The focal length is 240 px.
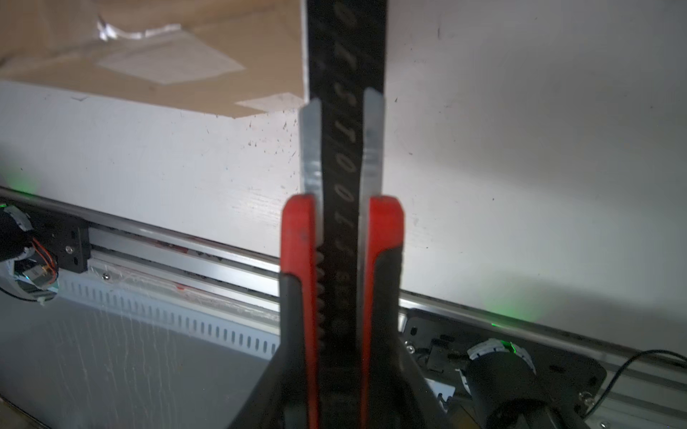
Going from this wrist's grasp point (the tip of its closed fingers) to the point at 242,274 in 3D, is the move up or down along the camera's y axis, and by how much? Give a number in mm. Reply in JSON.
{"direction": "down", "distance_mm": 21}

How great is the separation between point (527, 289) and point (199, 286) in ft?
1.22

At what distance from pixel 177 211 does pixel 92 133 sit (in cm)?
12.7

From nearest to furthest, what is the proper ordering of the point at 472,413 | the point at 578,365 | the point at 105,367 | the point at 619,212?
1. the point at 619,212
2. the point at 578,365
3. the point at 472,413
4. the point at 105,367

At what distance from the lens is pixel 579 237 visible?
0.22 metres

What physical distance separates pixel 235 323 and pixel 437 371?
0.25 meters

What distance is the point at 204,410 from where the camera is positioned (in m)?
0.35

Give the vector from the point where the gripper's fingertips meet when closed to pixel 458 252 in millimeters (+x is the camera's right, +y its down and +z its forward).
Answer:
(118, -11, 149)

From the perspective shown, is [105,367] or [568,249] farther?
[105,367]

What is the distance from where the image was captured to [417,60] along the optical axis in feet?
0.69

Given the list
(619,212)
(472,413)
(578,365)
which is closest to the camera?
(619,212)

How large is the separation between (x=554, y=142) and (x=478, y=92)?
0.08 metres

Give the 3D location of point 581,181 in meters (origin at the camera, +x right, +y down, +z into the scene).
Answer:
(0.211, -0.025, 0.211)

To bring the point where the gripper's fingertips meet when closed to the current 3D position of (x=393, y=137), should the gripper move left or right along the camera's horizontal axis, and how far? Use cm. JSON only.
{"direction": "right", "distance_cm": 4.9}

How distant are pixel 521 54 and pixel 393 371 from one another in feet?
0.81

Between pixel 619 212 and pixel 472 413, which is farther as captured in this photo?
pixel 472 413

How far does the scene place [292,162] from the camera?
24.9cm

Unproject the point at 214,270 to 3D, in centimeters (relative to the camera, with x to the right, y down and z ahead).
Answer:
(-15.7, 6.9, 29.6)

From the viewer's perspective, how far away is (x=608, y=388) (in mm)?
248

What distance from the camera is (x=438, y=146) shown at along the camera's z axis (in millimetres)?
223

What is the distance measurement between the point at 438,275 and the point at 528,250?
0.09 metres

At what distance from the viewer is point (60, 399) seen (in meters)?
0.40

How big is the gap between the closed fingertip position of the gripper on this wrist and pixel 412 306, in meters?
0.19

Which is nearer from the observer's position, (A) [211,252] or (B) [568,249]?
(B) [568,249]

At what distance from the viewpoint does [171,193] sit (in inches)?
11.03

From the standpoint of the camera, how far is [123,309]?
0.33 metres

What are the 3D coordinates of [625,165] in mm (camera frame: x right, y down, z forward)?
(240, -36, 204)
